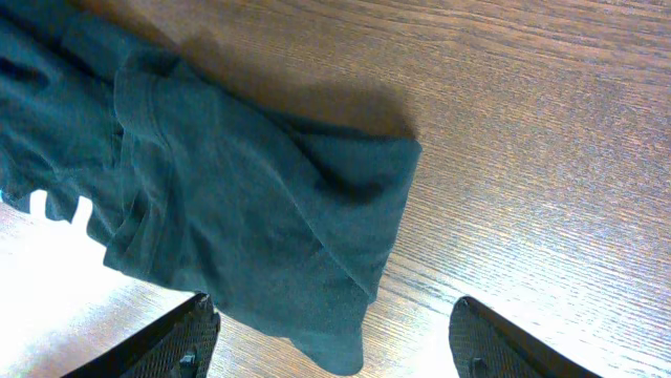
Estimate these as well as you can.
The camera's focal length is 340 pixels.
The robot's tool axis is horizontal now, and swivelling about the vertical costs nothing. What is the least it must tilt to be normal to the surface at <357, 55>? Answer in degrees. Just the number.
90
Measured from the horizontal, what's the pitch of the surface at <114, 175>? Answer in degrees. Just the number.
9
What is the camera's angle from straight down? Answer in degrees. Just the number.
19
